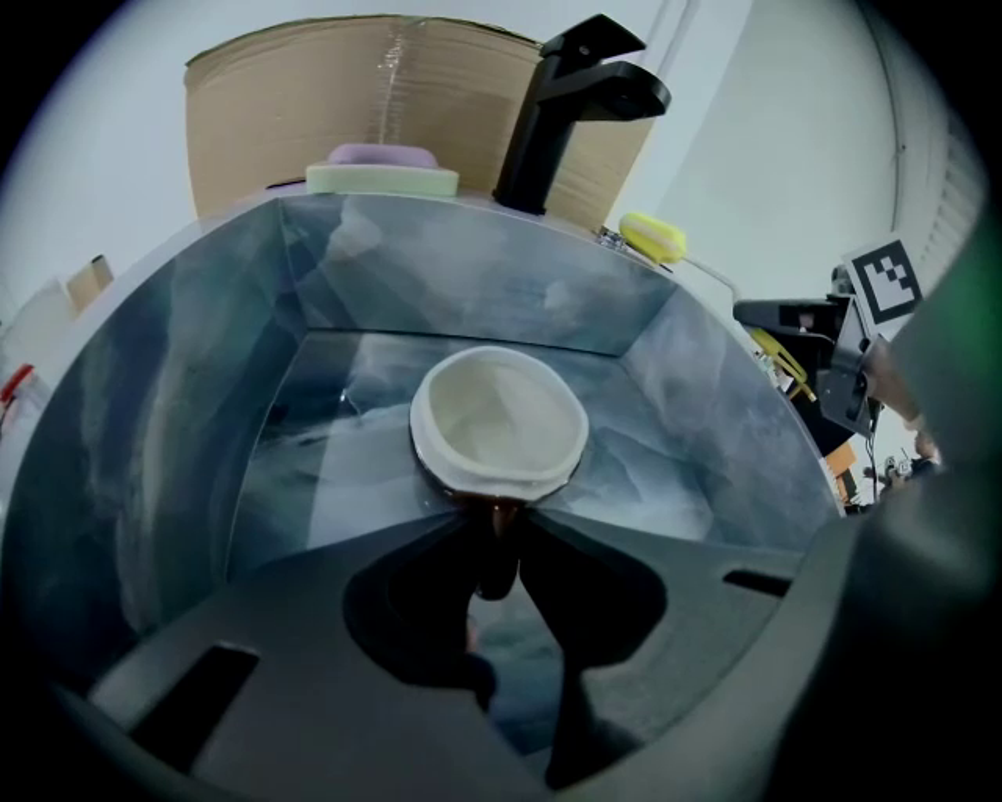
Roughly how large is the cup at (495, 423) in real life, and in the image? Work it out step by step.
Actual span ≈ 9.2 cm
Edge pixels: (410, 408), (585, 440)
Apparent span = √((585 − 410)² + (440 − 408)²) = 178 px
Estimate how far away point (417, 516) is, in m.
0.135
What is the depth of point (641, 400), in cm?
27.8
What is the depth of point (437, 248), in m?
0.172
